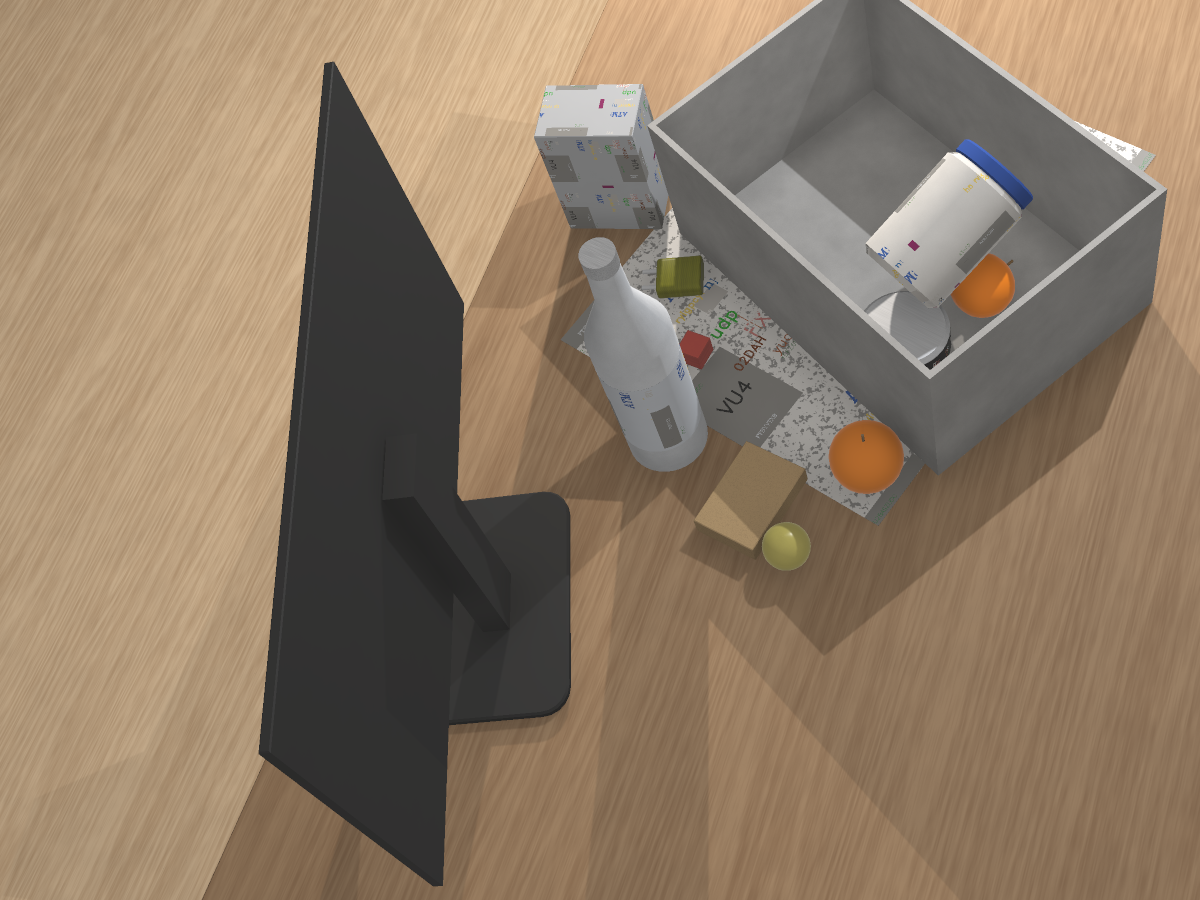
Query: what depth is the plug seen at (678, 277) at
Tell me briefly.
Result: Close to 1.57 m.
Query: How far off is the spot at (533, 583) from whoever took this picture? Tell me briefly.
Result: About 1.46 m from the camera.
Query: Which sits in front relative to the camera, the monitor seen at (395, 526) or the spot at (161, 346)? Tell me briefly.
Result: Pretty sure it's the monitor seen at (395, 526).
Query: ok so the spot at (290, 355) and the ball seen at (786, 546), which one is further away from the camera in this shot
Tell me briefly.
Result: The more distant is the spot at (290, 355).
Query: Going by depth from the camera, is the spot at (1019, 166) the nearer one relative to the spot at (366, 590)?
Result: No
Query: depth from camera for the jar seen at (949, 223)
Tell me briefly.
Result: It's 1.39 m away.
